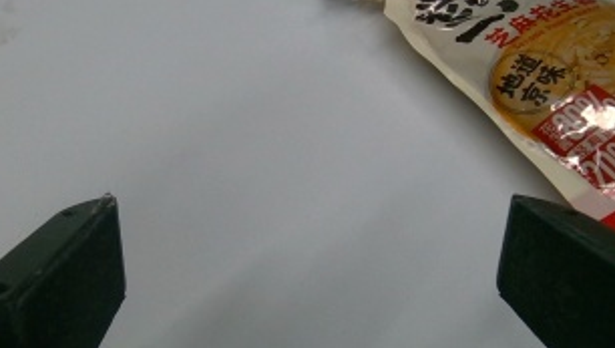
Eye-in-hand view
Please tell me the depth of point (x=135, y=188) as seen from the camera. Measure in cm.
15.3 cm
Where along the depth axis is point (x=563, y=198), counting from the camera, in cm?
14.6 cm
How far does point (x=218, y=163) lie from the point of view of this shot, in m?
0.158 m
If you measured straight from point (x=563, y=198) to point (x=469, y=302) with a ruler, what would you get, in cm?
4.8 cm
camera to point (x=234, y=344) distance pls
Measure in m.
0.125 m
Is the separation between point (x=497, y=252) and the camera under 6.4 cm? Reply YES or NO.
NO
